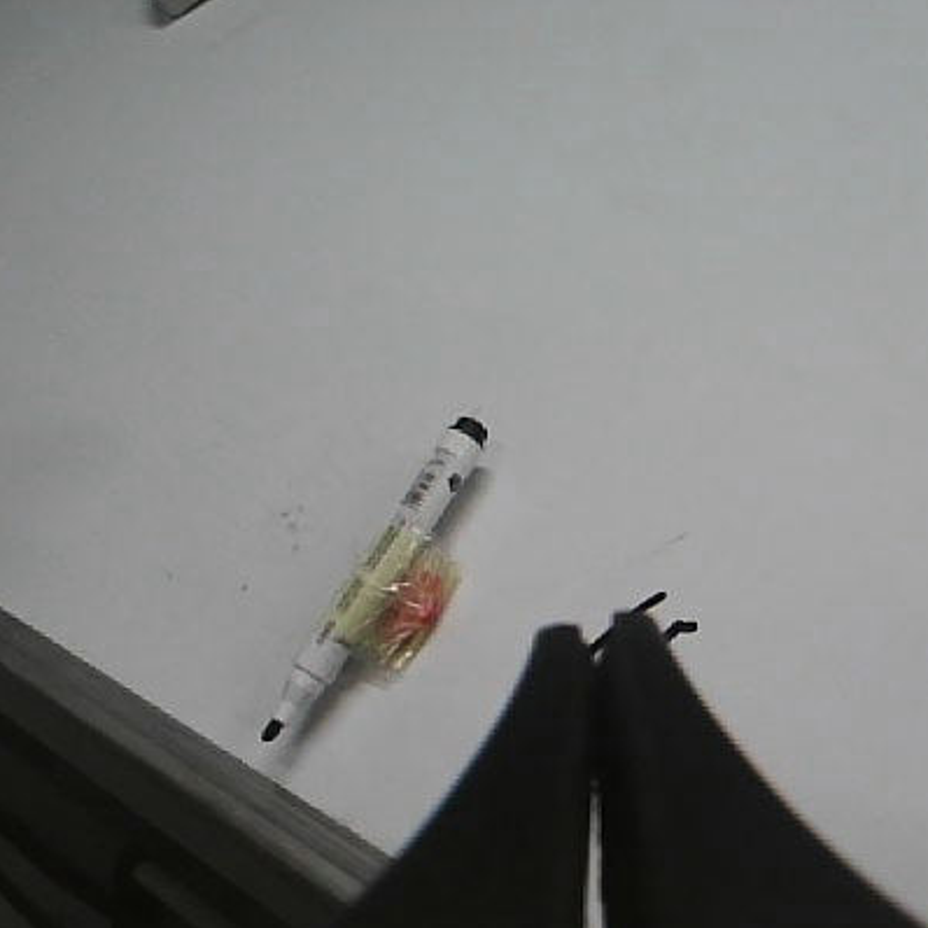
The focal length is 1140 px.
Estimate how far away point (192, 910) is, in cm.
51.4
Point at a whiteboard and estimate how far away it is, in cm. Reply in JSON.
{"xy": [852, 222], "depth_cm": 44.2}
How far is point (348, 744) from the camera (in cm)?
39.0
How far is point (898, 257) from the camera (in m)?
0.424
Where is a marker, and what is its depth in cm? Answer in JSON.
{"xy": [381, 572], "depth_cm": 40.1}
